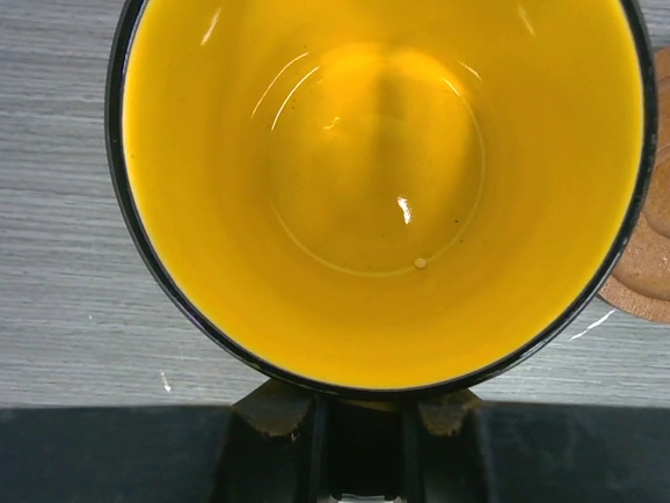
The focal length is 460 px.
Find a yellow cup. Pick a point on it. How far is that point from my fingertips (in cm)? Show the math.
Where the fingertips would meet: at (364, 331), depth: about 14.9 cm
Yellow cup: at (379, 191), depth: about 14.8 cm
Forward = object depth - fingertip depth = 14.8 - 14.9 = -0.1 cm
Right of the fingertips: about 0.5 cm
Down from the fingertips: about -4.6 cm
Straight-line distance = sqrt(forward^2 + right^2 + down^2) = sqrt((-0.1)^2 + 0.5^2 + (-4.6)^2) = 4.6 cm
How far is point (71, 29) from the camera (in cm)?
16.6
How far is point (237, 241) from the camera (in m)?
0.102
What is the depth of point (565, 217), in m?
0.095
